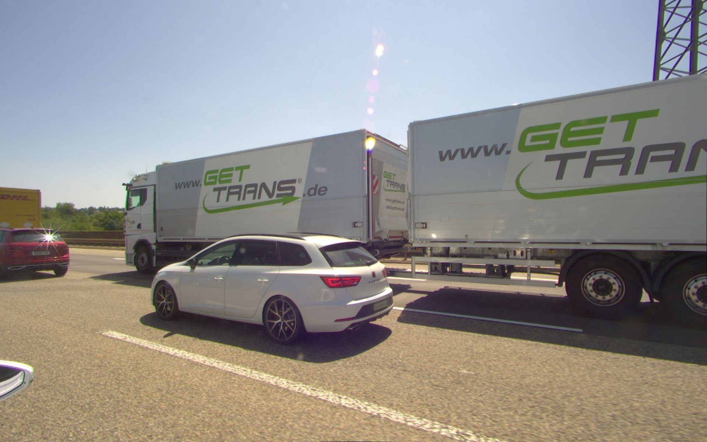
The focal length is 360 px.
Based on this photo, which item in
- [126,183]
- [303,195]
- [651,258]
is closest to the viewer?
[651,258]

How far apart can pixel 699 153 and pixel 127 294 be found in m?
11.3

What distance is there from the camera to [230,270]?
5.39 m

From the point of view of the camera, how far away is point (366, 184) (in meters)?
8.11

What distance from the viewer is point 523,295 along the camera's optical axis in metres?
8.26

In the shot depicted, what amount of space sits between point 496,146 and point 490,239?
1.71 m

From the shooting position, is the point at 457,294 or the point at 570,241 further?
the point at 457,294

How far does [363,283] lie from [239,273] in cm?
186

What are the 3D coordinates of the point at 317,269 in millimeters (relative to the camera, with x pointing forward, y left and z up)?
(4667, 467, -520)

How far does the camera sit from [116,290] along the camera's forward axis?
30.0ft

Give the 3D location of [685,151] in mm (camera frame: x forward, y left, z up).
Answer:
(5333, -4896, 1088)

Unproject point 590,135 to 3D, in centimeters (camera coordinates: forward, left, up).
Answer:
(595, -388, 146)

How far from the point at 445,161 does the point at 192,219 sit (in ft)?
26.6

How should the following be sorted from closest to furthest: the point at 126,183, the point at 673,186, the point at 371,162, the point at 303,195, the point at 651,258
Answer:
the point at 673,186 < the point at 651,258 < the point at 371,162 < the point at 303,195 < the point at 126,183

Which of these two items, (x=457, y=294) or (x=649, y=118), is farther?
(x=457, y=294)

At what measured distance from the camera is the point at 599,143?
588 centimetres

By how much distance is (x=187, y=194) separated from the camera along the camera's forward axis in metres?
11.4

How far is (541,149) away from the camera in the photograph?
20.7 ft

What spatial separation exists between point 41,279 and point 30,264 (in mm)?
617

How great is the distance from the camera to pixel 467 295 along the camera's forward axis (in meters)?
8.19

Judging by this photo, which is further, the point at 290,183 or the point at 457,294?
the point at 290,183

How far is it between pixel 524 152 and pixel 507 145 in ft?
1.07

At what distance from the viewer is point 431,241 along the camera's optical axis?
24.0 ft
